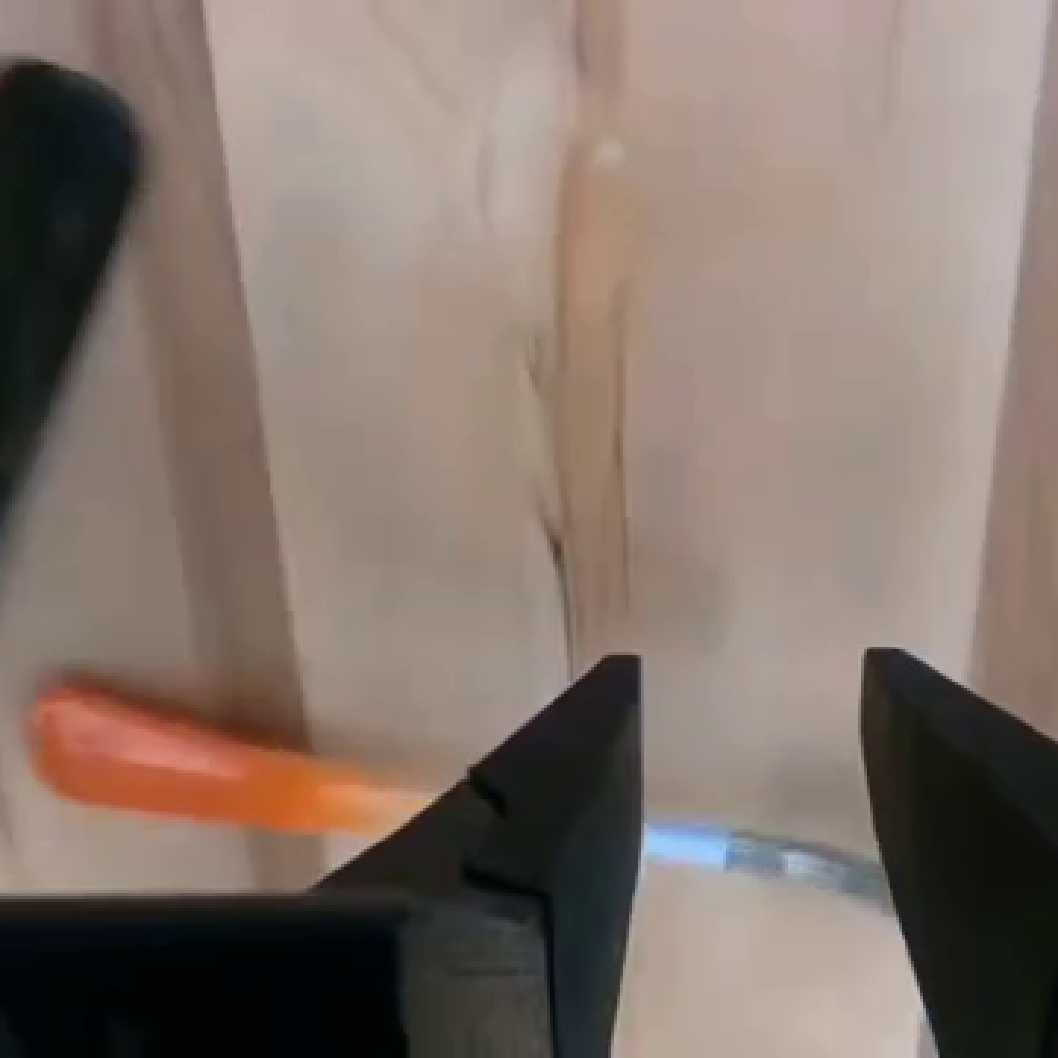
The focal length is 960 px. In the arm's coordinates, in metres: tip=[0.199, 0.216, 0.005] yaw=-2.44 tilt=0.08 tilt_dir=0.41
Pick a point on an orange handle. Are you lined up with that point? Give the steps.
Orange handle: pixel (127, 759)
Spot straight below the gripper: (754, 638)
Gap right in the image ≈ -0.084 m
Gap up in the image ≈ -0.018 m
Image right, in the arm's axes = (cos(yaw), sin(yaw)) = (cos(-2.44), sin(-2.44)) = (-0.764, -0.645)
Image up, in the arm's axes = (-sin(yaw), cos(yaw)) = (0.645, -0.764)
Move = gap right × image right + gap up × image up = -0.084 × (-0.764, -0.645) + (-0.018) × (0.645, -0.764) = (0.053, 0.068) m
Goal = tip + move = (0.199, 0.216) + (0.053, 0.068) = (0.252, 0.284) m
Distance to move = √(0.053² + 0.068²) = 0.086 m
Lined up (within 0.02 m)? 0.086 ≥ 0.02, so no
